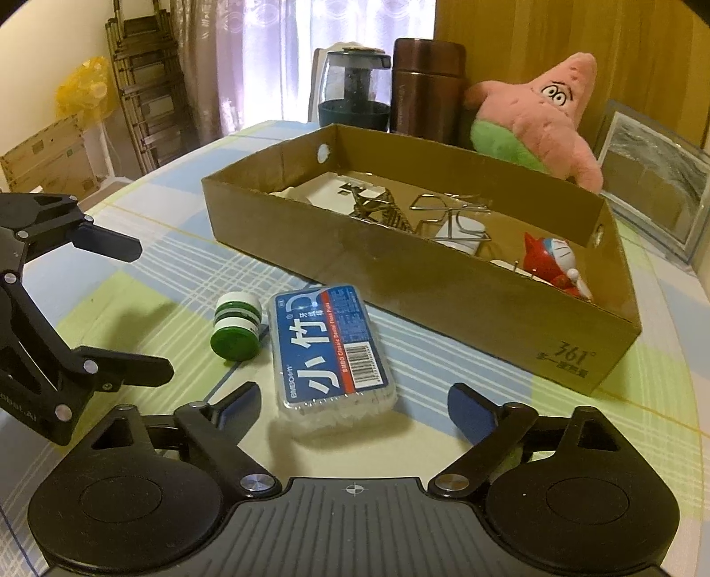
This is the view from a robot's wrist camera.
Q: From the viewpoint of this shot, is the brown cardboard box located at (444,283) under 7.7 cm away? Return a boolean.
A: false
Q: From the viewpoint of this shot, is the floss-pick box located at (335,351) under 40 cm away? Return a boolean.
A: true
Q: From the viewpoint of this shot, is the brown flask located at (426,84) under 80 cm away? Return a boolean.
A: true
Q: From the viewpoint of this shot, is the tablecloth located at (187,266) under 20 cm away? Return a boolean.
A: false
